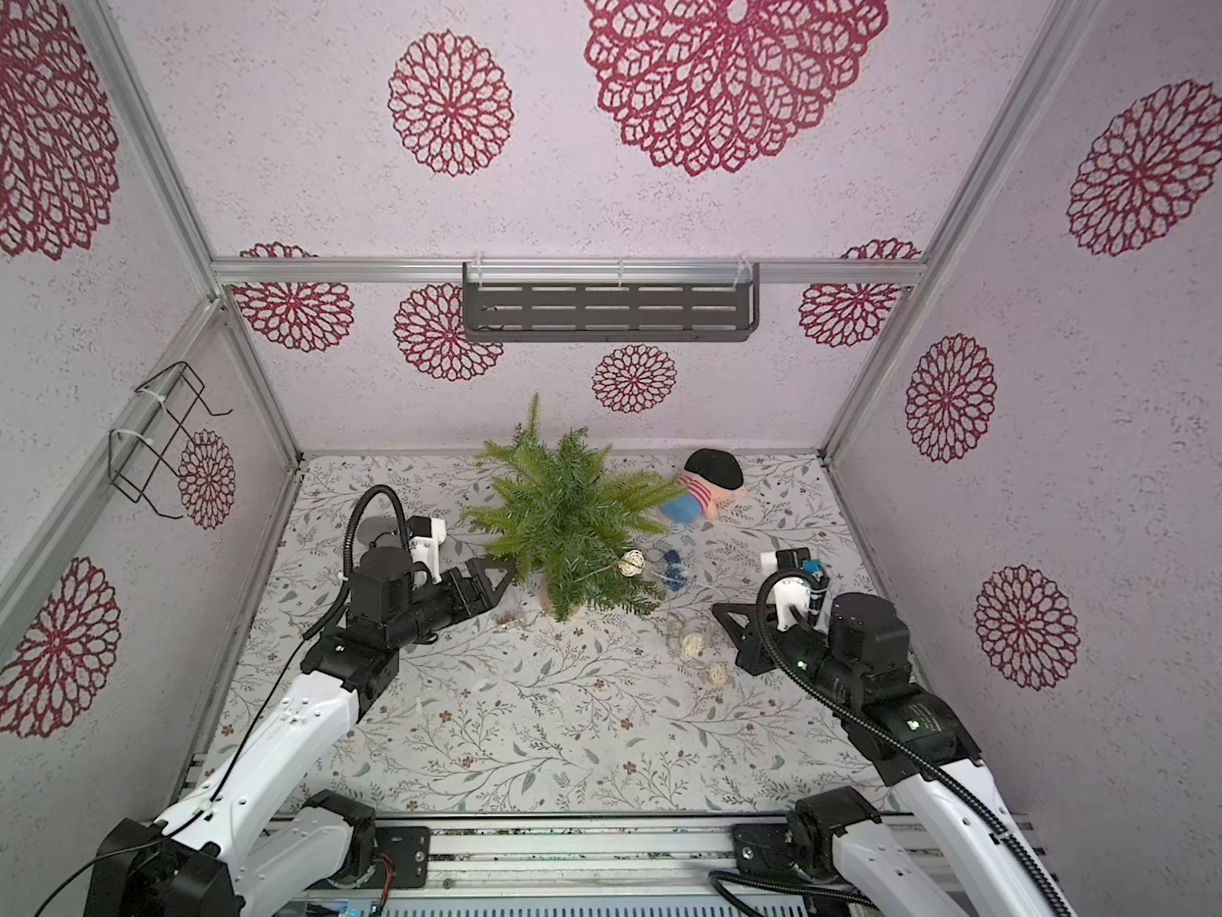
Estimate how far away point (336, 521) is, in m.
1.13
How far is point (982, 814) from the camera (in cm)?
46.5
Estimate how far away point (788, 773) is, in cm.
82.7
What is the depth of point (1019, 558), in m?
0.81
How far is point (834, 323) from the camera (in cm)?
105.4
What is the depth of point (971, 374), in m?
0.89
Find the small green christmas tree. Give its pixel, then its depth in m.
(566, 517), 0.769 m
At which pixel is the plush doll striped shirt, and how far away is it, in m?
(711, 478), 1.091 m
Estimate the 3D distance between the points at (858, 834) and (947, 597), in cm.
49.7
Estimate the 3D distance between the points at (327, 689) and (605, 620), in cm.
54.1
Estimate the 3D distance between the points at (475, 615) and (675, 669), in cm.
41.0
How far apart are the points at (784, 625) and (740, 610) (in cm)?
6.2
